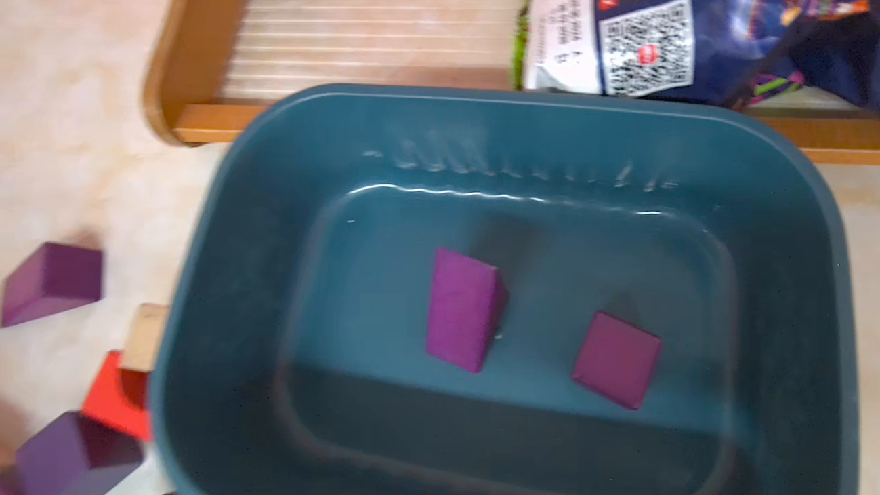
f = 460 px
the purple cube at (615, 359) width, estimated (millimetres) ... 30
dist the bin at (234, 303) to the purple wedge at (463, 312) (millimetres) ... 104
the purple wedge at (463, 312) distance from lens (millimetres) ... 203
